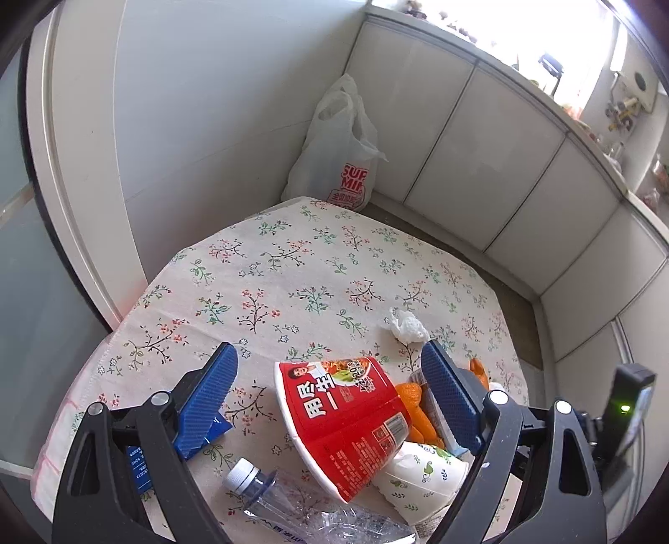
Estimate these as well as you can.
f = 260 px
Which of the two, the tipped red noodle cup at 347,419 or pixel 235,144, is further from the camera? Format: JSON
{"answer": "pixel 235,144"}
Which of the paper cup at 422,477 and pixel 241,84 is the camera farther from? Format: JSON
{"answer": "pixel 241,84"}
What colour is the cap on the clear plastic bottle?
White
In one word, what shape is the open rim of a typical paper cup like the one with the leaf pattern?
Round
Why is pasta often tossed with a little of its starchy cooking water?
To help the sauce cling
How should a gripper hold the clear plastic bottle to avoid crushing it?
Gently, with light pressure
